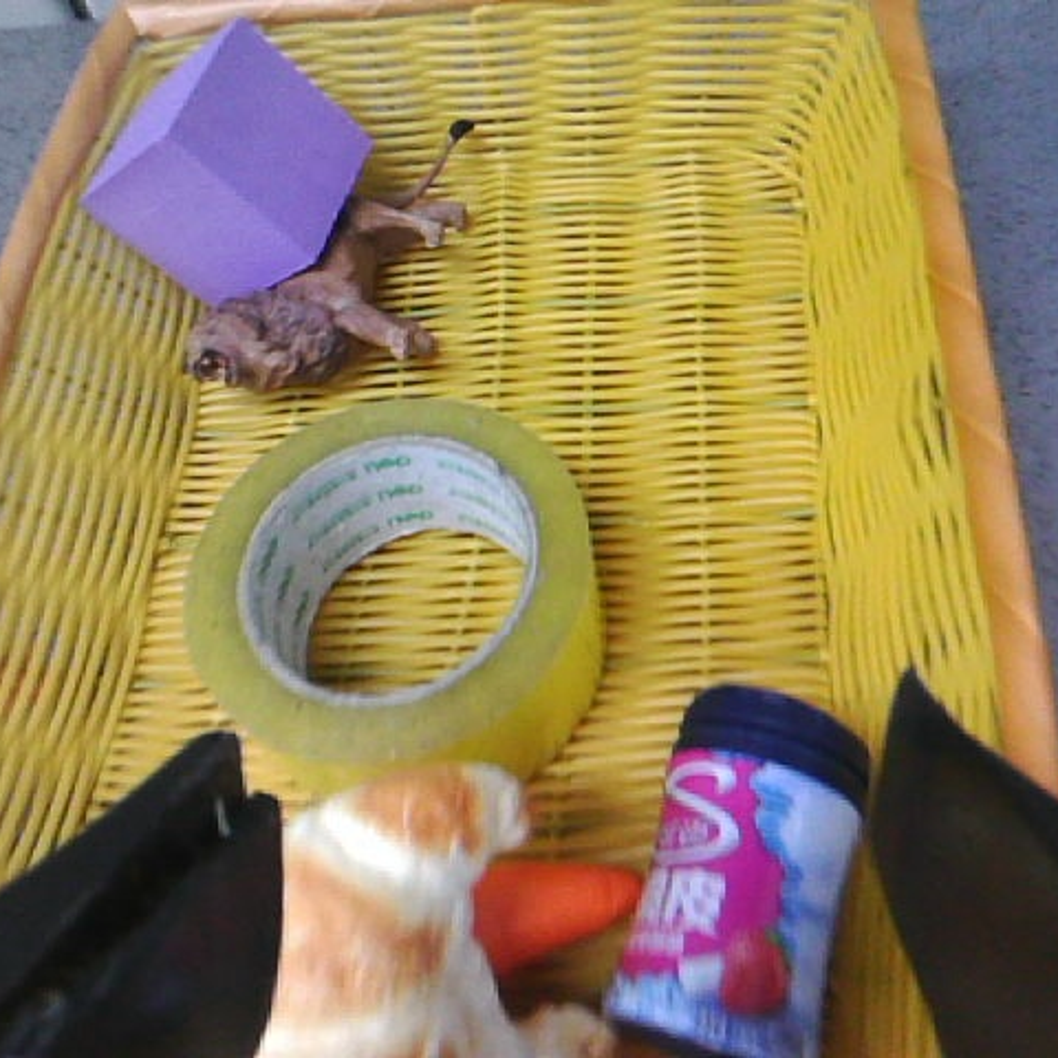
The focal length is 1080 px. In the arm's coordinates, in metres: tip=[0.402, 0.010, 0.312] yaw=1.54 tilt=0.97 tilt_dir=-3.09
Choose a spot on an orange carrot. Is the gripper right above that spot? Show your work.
Orange carrot: at (556, 904)
Going straight down, the gripper lands at: (655, 1030)
Gap right in the picture ≈ -0.023 m
Gap up in the picture ≈ 0.031 m
Picture right, in the arm's axes = (cos(yaw), sin(yaw)) = (cos(1.54), sin(1.54)) = (0.031, 1.000)
Picture up, in the arm's axes = (-sin(yaw), cos(yaw)) = (-1.000, 0.031)
Move = gap right * picture right + gap up * picture up = -0.023 * (0.031, 1.000) + 0.031 * (-1.000, 0.031) = (-0.032, -0.022) m
New position = tip + move = (0.402, 0.010) + (-0.032, -0.022) = (0.370, -0.012) m
Length of the move = sqrt((-0.032)^2 + (-0.022)^2) = 0.039 m
Lined up (within 0.02 m)? 0.039 >= 0.02, so no
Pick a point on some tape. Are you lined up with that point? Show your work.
Tape: at (400, 585)
Going straight down, the gripper lands at: (655, 1030)
Gap right in the picture ≈ -0.074 m
Gap up in the picture ≈ 0.137 m
Picture right, in the arm's axes = (cos(yaw), sin(yaw)) = (cos(1.54), sin(1.54)) = (0.031, 1.000)
Picture up, in the arm's axes = (-sin(yaw), cos(yaw)) = (-1.000, 0.031)
Move = gap right * picture right + gap up * picture up = -0.074 * (0.031, 1.000) + 0.137 * (-1.000, 0.031) = (-0.139, -0.070) m
New position = tip + move = (0.402, 0.010) + (-0.139, -0.070) = (0.263, -0.060) m
Length of the move = sqrt((-0.139)^2 + (-0.070)^2) = 0.156 m
Lined up (within 0.02 m)? 0.156 >= 0.02, so no
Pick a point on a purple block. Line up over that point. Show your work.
Purple block: at (228, 157)
Going straight down, the gripper lands at: (655, 1030)
Gap right in the picture ≈ -0.112 m
Gap up in the picture ≈ 0.242 m
Picture right, in the arm's axes = (cos(yaw), sin(yaw)) = (cos(1.54), sin(1.54)) = (0.031, 1.000)
Picture up, in the arm's axes = (-sin(yaw), cos(yaw)) = (-1.000, 0.031)
Move = gap right * picture right + gap up * picture up = -0.112 * (0.031, 1.000) + 0.242 * (-1.000, 0.031) = (-0.245, -0.104) m
New position = tip + move = (0.402, 0.010) + (-0.245, -0.104) = (0.157, -0.094) m
Length of the move = sqrt((-0.245)^2 + (-0.104)^2) = 0.266 m
Already lined up (within 0.02 m)? 0.266 >= 0.02, so no
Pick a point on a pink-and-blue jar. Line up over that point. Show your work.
Pink-and-blue jar: at (752, 882)
Going straight down, the gripper lands at: (655, 1030)
Gap right in the picture ≈ 0.023 m
Gap up in the picture ≈ 0.028 m
Picture right, in the arm's axes = (cos(yaw), sin(yaw)) = (cos(1.54), sin(1.54)) = (0.031, 1.000)
Picture up, in the arm's axes = (-sin(yaw), cos(yaw)) = (-1.000, 0.031)
Move = gap right * picture right + gap up * picture up = 0.023 * (0.031, 1.000) + 0.028 * (-1.000, 0.031) = (-0.027, 0.024) m
New position = tip + move = (0.402, 0.010) + (-0.027, 0.024) = (0.375, 0.034) m
Length of the move = sqrt((-0.027)^2 + 0.024^2) = 0.036 m
Already lined up (within 0.02 m)? 0.036 >= 0.02, so no
